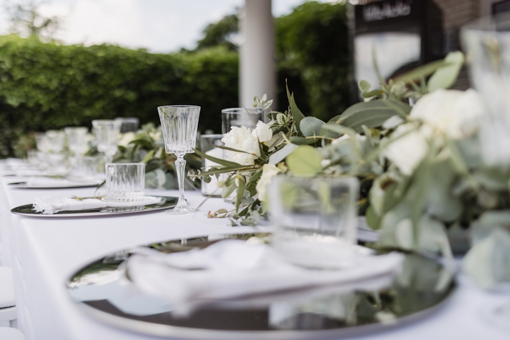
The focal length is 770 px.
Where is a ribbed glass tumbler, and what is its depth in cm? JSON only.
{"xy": [125, 182], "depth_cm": 147.8}
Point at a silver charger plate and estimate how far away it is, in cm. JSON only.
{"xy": [99, 211], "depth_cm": 135.0}
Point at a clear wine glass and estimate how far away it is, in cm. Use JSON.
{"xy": [180, 142], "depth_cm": 137.0}
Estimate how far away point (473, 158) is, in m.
0.935
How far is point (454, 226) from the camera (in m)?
0.972
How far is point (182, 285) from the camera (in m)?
0.857
